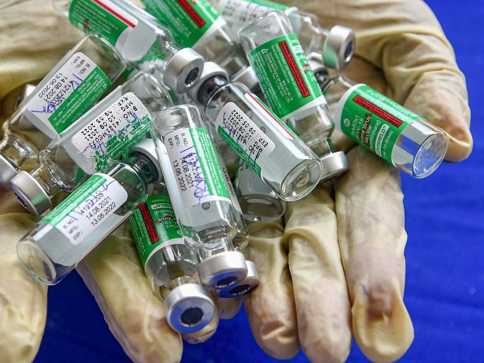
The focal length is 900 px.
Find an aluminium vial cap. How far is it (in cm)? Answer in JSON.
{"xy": [188, 308], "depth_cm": 23.2}
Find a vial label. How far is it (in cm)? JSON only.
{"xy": [286, 76], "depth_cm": 25.7}
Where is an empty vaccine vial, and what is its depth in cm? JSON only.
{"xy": [201, 195], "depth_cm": 23.5}
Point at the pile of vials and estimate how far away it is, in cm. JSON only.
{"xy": [184, 131], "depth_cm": 24.4}
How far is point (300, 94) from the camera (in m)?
0.26
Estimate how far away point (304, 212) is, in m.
0.26
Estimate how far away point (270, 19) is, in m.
0.27
